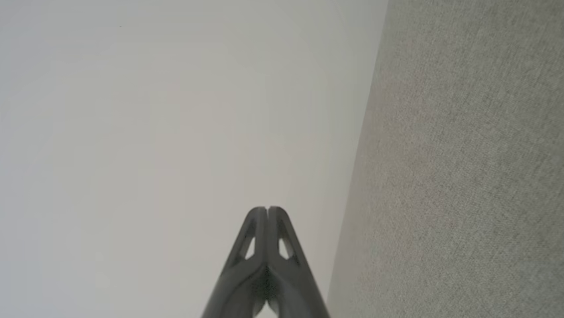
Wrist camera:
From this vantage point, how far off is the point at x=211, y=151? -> 0.661 m
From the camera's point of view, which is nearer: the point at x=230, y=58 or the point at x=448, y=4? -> The point at x=448, y=4
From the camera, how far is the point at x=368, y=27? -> 0.560 m
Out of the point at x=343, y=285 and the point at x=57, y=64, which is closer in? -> The point at x=343, y=285
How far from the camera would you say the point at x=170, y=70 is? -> 0.577 m
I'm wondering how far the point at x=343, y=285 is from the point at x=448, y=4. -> 0.379 m
